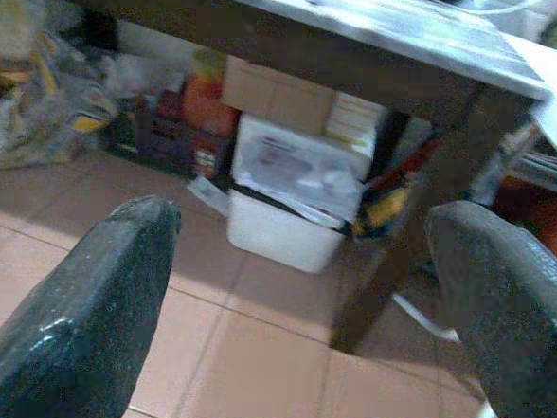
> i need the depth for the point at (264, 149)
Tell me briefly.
101.9 cm from the camera.
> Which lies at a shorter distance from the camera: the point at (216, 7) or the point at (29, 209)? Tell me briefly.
Should be the point at (216, 7).
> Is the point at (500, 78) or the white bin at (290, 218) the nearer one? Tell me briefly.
The point at (500, 78) is in front.
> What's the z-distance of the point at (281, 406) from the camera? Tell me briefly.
It's roughly 82.0 cm from the lens.
